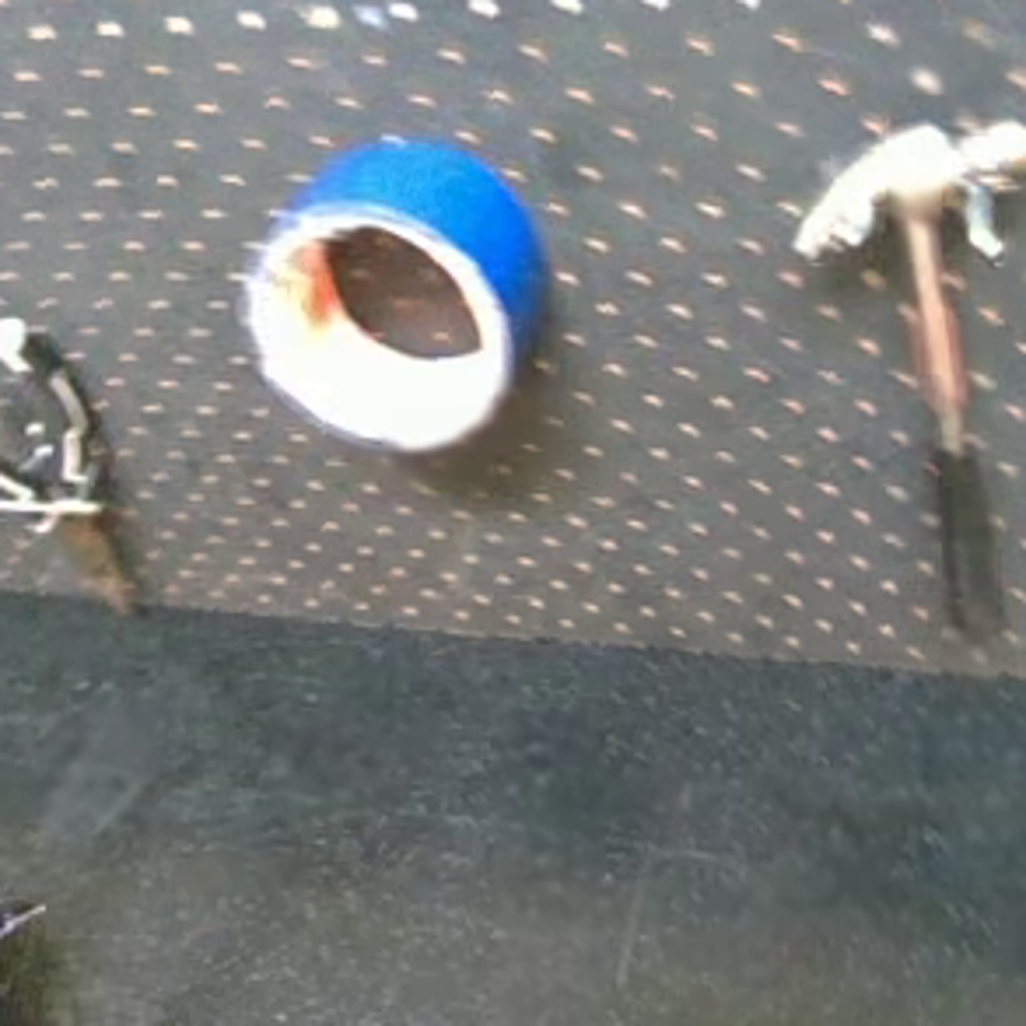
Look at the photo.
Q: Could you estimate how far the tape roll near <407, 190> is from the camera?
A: The distance between the lens and the tape roll near <407, 190> is 34.6cm.
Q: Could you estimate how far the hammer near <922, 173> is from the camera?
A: The distance between the lens and the hammer near <922, 173> is 33.8cm.
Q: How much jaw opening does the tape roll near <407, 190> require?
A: The tape roll near <407, 190> is approximately 8.4cm in width.
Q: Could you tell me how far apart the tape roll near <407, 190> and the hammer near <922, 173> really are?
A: As the crow flies, the tape roll near <407, 190> to the hammer near <922, 173> is 15.4cm.
